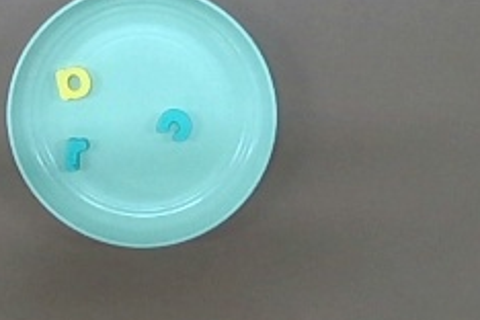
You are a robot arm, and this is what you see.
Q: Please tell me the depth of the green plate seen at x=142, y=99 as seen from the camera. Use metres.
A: 0.601 metres.
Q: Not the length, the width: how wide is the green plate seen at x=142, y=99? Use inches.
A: 7.7 inches.
